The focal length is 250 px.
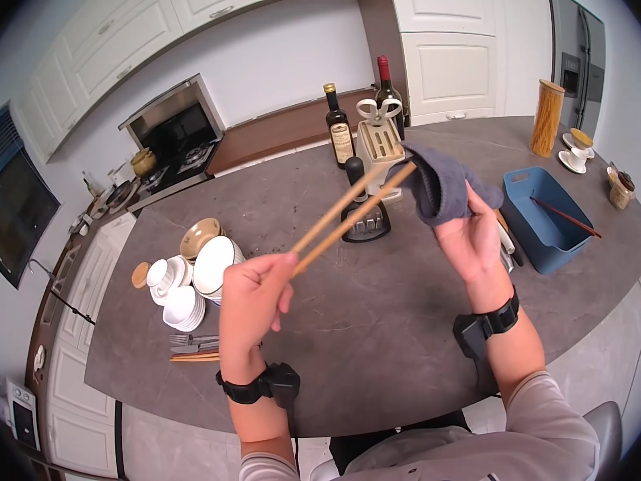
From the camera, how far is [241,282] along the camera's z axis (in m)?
0.227

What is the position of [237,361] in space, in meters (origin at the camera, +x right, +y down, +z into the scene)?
(-0.087, 0.128, 0.226)

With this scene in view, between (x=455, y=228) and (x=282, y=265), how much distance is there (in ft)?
0.701

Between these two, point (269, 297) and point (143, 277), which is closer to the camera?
point (269, 297)

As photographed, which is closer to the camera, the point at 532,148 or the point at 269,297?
the point at 269,297

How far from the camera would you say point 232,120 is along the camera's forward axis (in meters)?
1.583

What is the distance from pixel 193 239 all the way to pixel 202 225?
0.048 meters

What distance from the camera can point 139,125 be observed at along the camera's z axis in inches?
57.65

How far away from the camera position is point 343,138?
2.113ft

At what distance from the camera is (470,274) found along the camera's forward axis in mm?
248

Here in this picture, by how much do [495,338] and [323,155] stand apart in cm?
77.1

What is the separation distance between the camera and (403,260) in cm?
48.9

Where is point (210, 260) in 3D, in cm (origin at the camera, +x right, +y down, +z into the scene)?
(-20.5, 4.0, 42.7)

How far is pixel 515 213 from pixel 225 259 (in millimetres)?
603

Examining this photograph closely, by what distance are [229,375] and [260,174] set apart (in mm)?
725

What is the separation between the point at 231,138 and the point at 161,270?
1229 mm

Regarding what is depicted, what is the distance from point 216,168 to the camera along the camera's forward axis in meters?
1.333

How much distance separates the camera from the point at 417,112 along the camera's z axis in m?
1.041

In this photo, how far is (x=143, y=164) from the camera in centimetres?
135.0

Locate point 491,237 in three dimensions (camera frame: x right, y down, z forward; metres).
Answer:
(0.194, -0.001, 0.231)

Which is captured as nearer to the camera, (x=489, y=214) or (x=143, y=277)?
(x=489, y=214)
